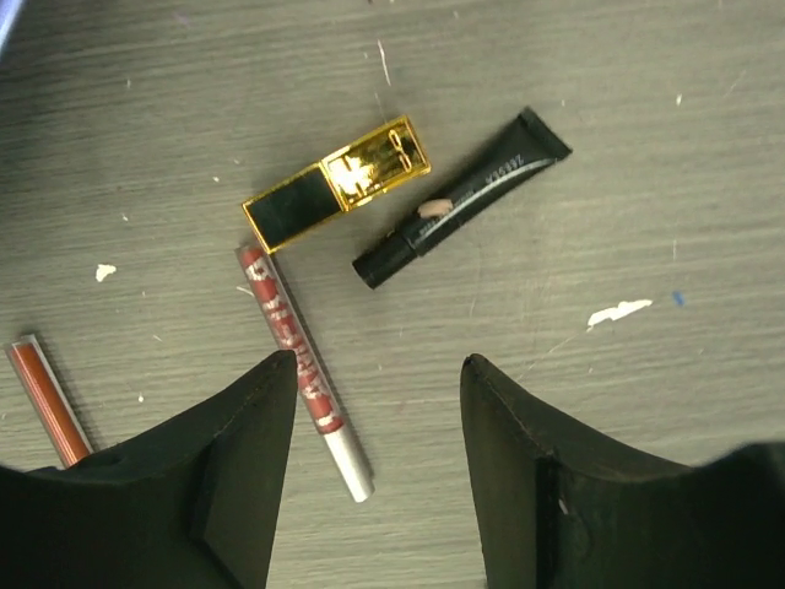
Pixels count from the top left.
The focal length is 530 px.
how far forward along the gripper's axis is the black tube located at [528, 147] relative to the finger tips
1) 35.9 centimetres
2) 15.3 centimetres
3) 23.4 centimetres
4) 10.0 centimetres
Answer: 4
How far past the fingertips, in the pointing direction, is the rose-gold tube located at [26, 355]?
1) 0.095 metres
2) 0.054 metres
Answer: 2
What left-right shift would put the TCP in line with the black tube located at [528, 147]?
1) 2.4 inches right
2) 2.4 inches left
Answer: 1
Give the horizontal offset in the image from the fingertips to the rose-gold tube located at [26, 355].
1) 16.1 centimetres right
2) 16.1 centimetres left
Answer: 2
